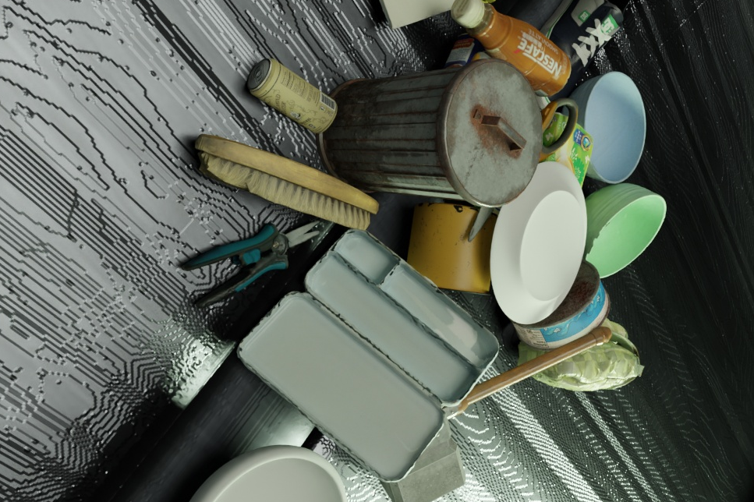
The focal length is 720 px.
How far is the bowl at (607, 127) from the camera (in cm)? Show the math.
Edge pixels: (600, 74), (625, 180)
Physical span ≈ 15.2 cm
Apparent span = √((625 − 600)² + (180 − 74)²) = 109 px
Depth = focal length × physical span ÷ apparent span = 720 × 15.2 ÷ 109 = 100.4 cm
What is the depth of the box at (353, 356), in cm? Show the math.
Edge pixels: (287, 295), (445, 428)
Physical span ≈ 20.6 cm
Apparent span = √((445 − 287)² + (428 − 295)²) = 207 px
Depth = focal length × physical span ÷ apparent span = 720 × 20.6 ÷ 207 = 71.7 cm
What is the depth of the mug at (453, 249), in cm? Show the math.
Edge pixels: (451, 203), (451, 289)
Physical span ≈ 9.8 cm
Apparent span = 289 − 203 = 86 px
Depth = focal length × physical span ÷ apparent span = 720 × 9.8 ÷ 86 = 82.0 cm
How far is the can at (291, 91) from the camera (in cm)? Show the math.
Edge pixels: (251, 69), (332, 123)
Physical span ≈ 9.2 cm
Apparent span = √((332 − 251)² + (123 − 69)²) = 97 px
Depth = focal length × physical span ÷ apparent span = 720 × 9.2 ÷ 97 = 68.3 cm
